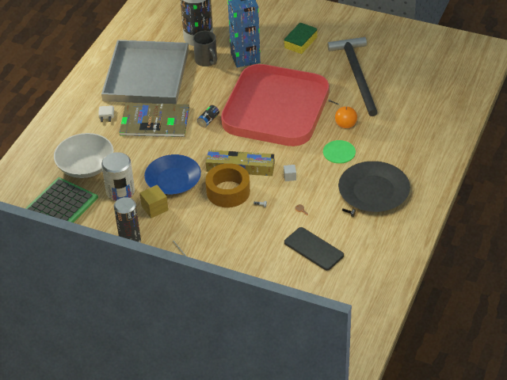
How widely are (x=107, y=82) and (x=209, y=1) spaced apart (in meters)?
0.375

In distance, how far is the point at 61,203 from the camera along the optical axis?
3055 mm

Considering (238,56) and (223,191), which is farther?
(238,56)

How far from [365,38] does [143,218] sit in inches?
35.51

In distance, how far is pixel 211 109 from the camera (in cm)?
326.6

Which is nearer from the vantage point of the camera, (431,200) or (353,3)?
(431,200)

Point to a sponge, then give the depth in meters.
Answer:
(300, 38), 3.469 meters

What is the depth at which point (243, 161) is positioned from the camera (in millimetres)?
3117

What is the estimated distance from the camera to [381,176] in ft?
10.186

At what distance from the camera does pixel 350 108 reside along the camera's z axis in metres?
3.218

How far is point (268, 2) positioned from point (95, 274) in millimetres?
1561

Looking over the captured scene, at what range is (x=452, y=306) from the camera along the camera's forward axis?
3.669 meters

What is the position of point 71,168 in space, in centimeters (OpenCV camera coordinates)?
(-47.8, -5.7, 316.4)

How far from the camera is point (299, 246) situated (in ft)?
9.643

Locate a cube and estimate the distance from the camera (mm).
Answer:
(154, 201), 3004 mm

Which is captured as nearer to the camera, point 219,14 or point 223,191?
point 223,191

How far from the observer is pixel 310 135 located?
3211mm

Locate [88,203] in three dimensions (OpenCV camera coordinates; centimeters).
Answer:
(-42.0, 3.3, 305.9)

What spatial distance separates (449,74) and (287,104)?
1.558 ft
